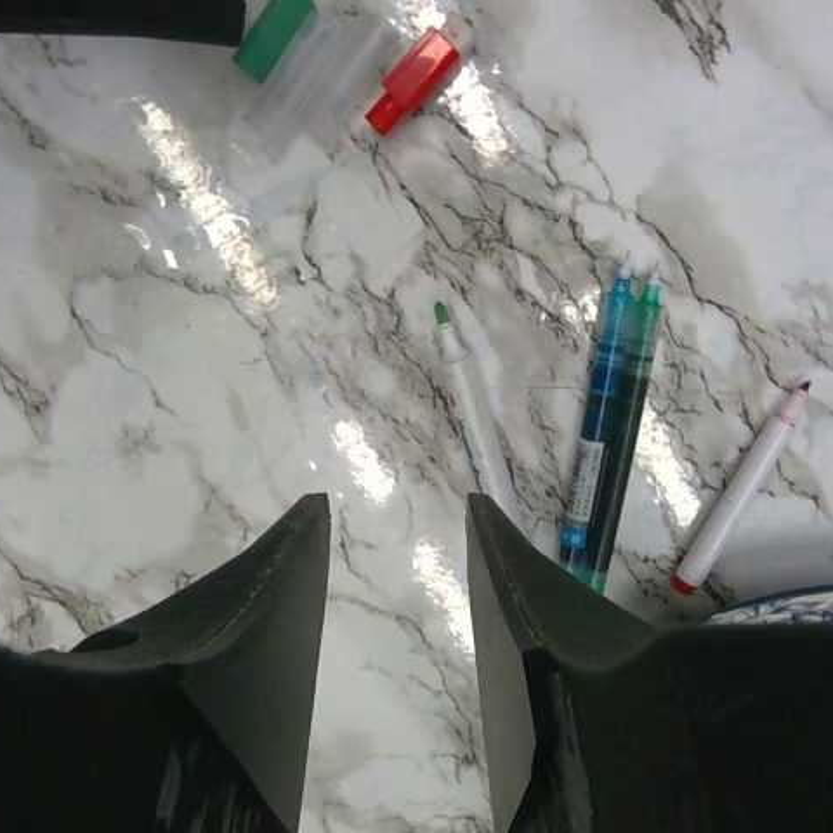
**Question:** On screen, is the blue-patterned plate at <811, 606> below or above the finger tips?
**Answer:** below

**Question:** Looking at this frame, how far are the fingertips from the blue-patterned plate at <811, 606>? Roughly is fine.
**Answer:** 17 cm

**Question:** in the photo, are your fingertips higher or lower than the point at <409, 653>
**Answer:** higher

